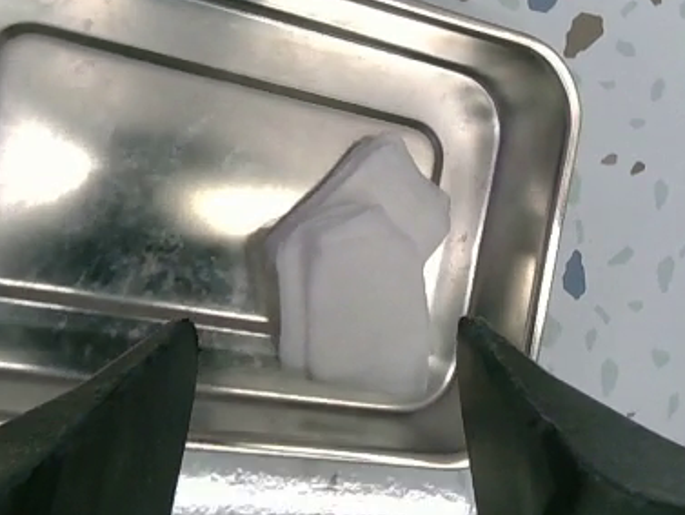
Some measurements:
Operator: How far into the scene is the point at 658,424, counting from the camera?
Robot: 0.342 m
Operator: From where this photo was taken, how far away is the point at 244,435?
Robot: 0.262 m
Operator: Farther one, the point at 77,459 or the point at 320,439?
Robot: The point at 320,439
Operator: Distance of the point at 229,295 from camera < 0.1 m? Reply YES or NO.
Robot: NO
